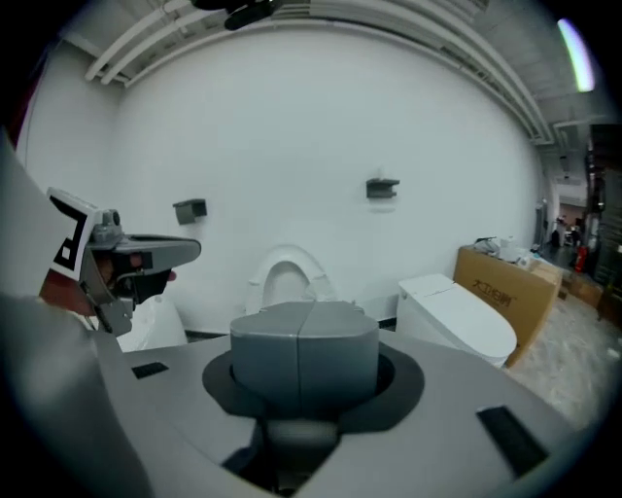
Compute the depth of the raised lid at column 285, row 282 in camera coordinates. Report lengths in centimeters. Approximately 57.9 cm.
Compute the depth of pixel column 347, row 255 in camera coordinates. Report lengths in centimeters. Approximately 88.5 cm.
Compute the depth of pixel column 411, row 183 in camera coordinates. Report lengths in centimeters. Approximately 83.2 cm.
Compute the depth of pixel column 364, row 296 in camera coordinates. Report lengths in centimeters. Approximately 95.6 cm.
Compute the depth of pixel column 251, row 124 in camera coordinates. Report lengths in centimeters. Approximately 66.2 cm.
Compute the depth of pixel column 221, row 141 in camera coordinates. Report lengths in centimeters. Approximately 66.3 cm.
